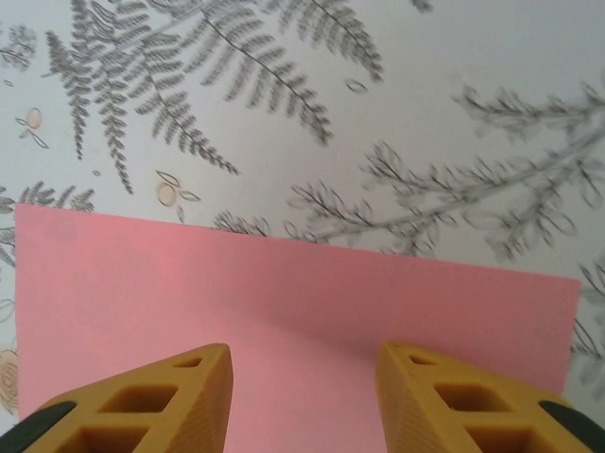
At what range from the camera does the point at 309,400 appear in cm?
10.4

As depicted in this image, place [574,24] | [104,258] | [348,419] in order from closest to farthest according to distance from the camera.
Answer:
[574,24] → [348,419] → [104,258]

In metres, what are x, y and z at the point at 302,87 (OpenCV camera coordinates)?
(0.000, -0.036, 0.098)

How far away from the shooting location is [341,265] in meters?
0.097

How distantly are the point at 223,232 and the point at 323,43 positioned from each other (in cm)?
5.9

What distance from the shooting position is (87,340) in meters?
0.142

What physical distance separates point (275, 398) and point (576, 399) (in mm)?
74

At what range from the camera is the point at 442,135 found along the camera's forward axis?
0.085 m

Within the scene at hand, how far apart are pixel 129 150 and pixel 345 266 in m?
0.084

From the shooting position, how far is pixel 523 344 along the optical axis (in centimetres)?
8.1

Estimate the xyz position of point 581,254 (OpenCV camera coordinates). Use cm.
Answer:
(5.7, 0.6, 7.6)

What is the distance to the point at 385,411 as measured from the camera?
0.088 meters

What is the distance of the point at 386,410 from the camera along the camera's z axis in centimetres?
8.7

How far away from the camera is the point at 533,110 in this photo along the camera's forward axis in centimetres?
7.7

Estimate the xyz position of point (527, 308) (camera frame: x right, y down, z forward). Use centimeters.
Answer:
(4.9, 1.8, 8.0)

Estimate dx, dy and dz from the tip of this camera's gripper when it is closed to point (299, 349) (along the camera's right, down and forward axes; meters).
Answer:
(-0.002, 0.001, 0.011)

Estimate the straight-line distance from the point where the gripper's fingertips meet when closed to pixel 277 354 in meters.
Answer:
0.016

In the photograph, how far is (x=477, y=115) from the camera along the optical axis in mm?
82

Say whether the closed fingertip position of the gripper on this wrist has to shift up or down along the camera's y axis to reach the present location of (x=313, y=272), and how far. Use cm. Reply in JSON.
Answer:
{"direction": "up", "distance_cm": 2.2}

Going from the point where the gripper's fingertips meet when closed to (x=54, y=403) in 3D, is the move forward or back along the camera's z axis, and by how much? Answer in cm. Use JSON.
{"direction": "back", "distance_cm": 2.9}

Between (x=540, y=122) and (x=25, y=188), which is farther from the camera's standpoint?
(x=25, y=188)

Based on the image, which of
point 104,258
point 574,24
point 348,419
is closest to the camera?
point 574,24

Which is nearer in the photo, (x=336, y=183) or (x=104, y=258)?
(x=336, y=183)

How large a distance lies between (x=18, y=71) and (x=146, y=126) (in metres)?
0.072

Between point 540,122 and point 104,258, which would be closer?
point 540,122

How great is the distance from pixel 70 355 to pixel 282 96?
0.429 feet

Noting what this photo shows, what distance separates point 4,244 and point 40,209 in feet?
0.102
